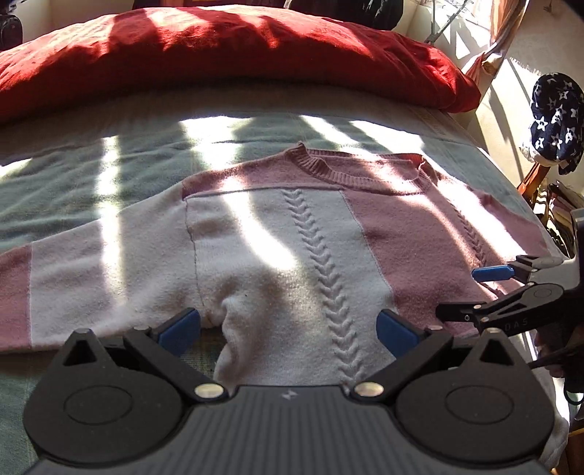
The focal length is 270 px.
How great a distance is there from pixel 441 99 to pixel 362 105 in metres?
0.331

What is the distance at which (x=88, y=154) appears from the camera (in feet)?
0.958

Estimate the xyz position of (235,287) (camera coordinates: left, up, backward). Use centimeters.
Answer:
(4.0, -3.1, -20.0)

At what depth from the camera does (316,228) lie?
10.37 inches

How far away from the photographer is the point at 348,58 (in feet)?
1.567

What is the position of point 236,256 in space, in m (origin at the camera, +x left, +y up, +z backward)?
(0.043, -0.008, -0.223)

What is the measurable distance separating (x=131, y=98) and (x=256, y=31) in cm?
28.0

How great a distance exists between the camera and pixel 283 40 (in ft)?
1.407

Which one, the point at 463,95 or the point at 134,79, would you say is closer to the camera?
the point at 134,79

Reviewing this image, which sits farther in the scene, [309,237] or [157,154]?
[157,154]

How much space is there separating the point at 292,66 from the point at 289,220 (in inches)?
15.35

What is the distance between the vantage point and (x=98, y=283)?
0.187 meters

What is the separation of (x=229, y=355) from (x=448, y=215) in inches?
12.67

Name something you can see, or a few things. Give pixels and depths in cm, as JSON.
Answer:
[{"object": "grey-green bed", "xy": [73, 171], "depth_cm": 26.8}]

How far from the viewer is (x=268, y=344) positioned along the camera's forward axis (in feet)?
0.605

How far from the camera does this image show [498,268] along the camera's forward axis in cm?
23.9

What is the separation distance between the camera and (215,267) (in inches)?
8.23

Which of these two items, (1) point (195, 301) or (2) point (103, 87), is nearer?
(1) point (195, 301)
